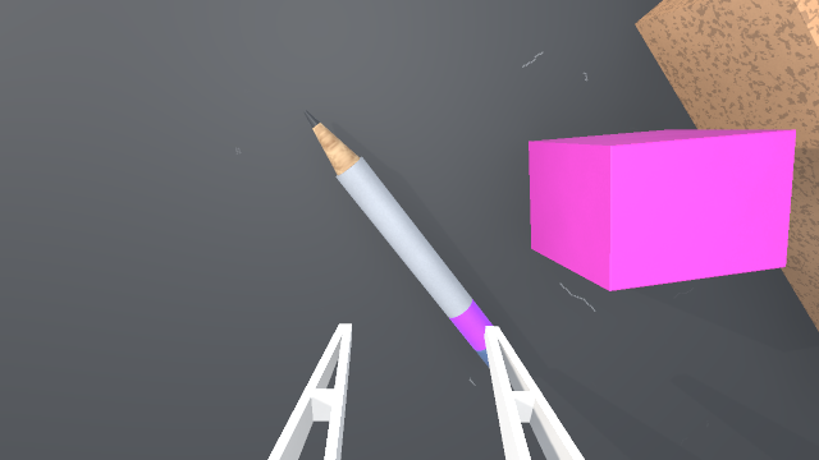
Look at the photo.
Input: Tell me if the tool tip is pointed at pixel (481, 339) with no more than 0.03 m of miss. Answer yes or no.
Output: no
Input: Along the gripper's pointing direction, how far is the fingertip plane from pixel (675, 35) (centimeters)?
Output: Approx. 8 cm.
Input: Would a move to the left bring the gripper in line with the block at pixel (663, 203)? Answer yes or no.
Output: no
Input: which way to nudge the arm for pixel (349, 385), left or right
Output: Should be left.
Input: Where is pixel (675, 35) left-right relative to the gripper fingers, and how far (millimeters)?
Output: From here, 99 mm right.
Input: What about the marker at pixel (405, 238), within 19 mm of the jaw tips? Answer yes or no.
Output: no
